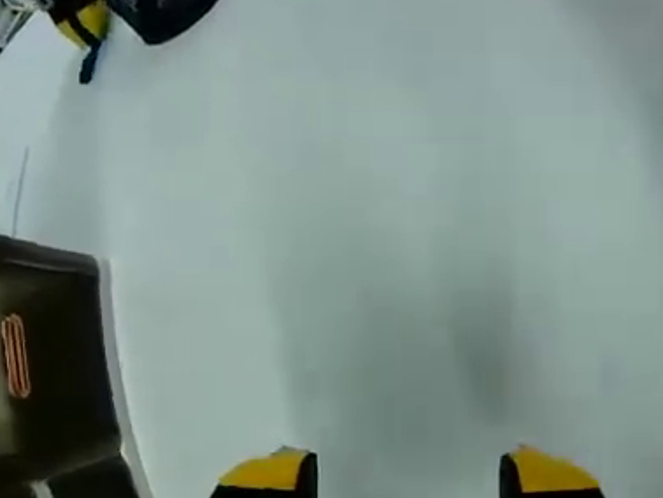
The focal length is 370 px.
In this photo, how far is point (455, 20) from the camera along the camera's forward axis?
168mm

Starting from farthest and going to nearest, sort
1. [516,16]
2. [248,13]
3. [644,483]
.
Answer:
[248,13] > [516,16] > [644,483]

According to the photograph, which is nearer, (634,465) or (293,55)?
(634,465)

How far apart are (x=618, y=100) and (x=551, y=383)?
0.146 m

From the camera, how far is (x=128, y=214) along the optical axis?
0.203 m

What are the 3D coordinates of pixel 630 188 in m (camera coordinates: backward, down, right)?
(-0.128, -0.032, 0.134)

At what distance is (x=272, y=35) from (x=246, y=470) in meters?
0.220

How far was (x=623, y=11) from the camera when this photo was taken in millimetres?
142

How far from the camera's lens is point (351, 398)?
14.7 cm

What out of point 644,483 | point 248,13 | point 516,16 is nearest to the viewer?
point 644,483

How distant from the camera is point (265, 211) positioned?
174mm

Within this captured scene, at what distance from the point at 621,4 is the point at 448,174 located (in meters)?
0.181

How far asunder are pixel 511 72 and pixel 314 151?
105 mm

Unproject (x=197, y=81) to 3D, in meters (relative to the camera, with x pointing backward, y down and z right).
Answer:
(-0.209, -0.106, -0.090)

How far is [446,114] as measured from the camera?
0.520 ft

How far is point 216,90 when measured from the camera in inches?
7.93

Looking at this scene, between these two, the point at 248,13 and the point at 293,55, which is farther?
the point at 248,13

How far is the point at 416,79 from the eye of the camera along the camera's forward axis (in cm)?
16.6

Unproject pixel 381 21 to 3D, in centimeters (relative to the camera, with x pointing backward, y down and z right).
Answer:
(-18.0, -12.9, 2.1)

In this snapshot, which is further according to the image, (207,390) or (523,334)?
(207,390)

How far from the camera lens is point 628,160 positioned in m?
0.130

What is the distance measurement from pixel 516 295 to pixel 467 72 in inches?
4.37

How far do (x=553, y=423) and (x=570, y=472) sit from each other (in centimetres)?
6.0
